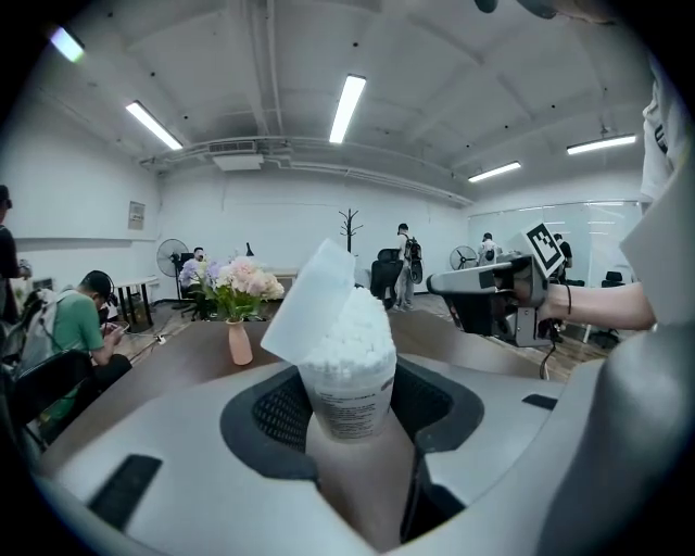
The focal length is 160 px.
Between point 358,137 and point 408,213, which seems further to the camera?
point 408,213

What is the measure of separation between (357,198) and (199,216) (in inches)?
131.59

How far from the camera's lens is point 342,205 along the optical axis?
3.29m

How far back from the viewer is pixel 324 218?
3.22m

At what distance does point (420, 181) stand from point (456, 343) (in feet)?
13.56

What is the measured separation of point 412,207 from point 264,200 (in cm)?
334.9

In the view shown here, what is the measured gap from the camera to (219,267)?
0.33 m

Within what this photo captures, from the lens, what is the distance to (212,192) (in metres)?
2.54

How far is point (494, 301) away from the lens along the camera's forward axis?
0.519ft

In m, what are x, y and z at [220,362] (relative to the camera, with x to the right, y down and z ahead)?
(-0.371, 0.251, 0.376)

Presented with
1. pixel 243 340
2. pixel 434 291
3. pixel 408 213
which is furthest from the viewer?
pixel 408 213

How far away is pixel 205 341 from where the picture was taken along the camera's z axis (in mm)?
464

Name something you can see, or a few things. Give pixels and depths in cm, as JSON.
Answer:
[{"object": "cotton swab container", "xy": [348, 375], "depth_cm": 6.9}]

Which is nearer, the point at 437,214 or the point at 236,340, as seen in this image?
the point at 236,340

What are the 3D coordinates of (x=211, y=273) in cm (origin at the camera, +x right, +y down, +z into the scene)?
(-32.1, -0.7, 31.9)

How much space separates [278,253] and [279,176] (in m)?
1.59

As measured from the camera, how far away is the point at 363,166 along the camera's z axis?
10.260 feet

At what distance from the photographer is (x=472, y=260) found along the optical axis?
371.7cm
